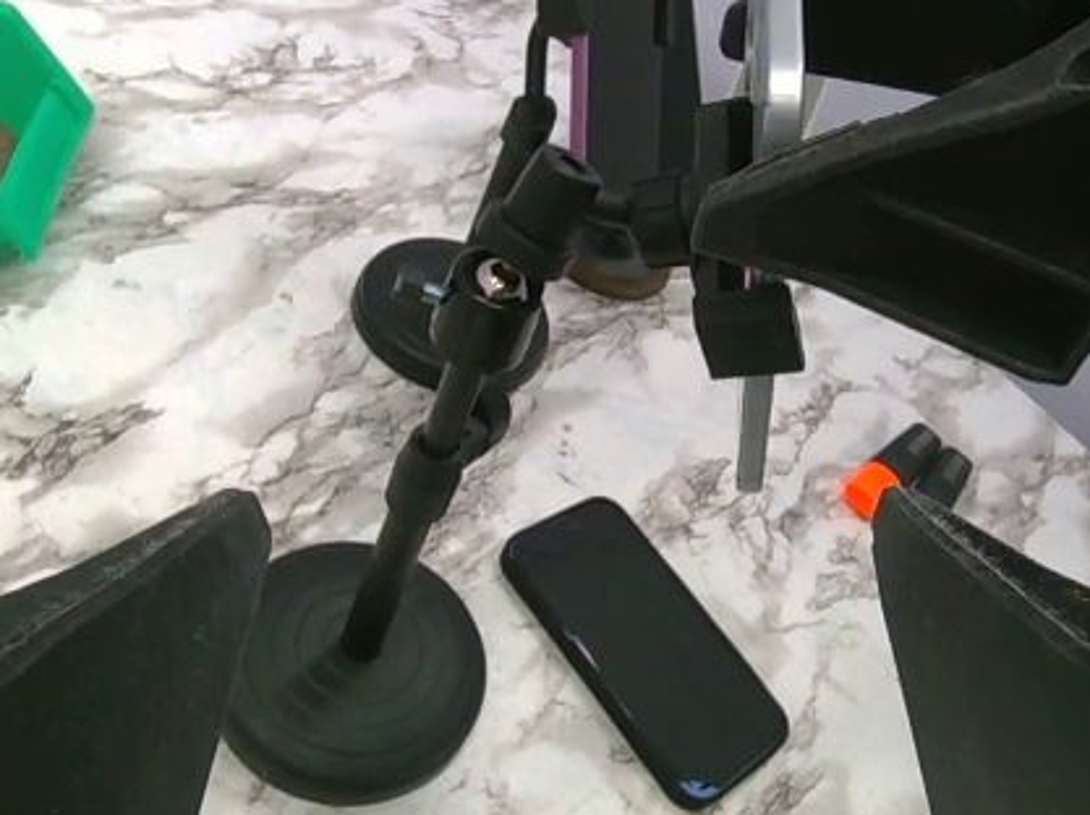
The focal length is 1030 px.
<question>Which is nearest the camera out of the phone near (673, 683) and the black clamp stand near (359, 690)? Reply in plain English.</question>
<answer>The black clamp stand is in front.</answer>
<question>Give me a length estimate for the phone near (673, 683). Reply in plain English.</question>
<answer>Somewhere around 14.8 cm.</answer>
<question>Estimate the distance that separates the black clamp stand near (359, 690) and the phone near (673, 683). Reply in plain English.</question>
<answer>approx 14.4 cm</answer>
